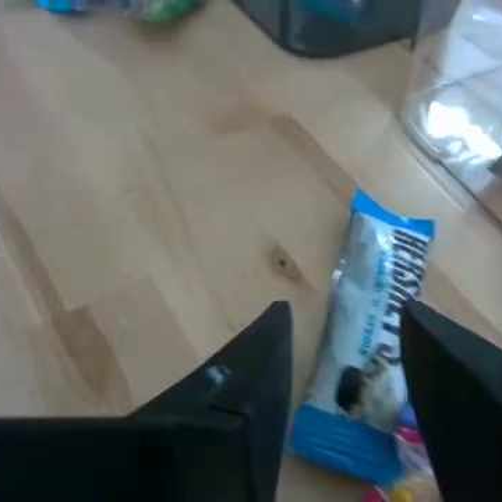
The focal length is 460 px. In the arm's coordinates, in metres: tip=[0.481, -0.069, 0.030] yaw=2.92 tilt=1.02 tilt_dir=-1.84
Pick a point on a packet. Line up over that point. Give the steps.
Packet: at (349, 412)
Where the gripper would land: (345, 362)
Offset right in the image ≈ 0.001 m
Offset up in the image ≈ -0.013 m
Image right, in the arm's axes = (cos(yaw), sin(yaw)) = (cos(2.92), sin(2.92)) = (-0.976, 0.220)
Image up, in the arm's axes = (-sin(yaw), cos(yaw)) = (-0.220, -0.976)
Move = offset right × image right + offset up × image up = 0.001 × (-0.976, 0.220) + (-0.013) × (-0.220, -0.976) = (0.002, 0.013) m
New position = tip + move = (0.481, -0.069) + (0.002, 0.013) = (0.483, -0.056) m
Length of the move = √(0.002² + 0.013²) = 0.013 m
Lined up to begin with (within 0.02 m)? 0.013 < 0.02, so yes
